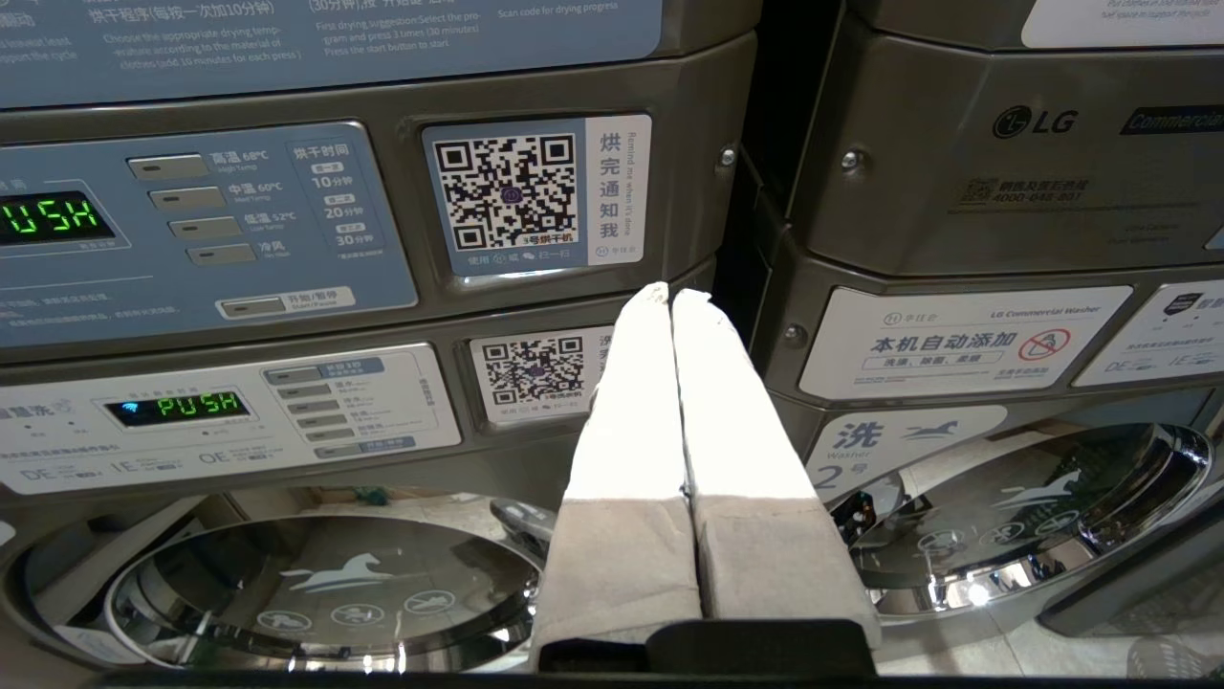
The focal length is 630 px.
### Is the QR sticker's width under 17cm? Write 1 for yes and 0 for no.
1

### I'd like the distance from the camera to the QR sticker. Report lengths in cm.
29.8

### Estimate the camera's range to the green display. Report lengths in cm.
36.5

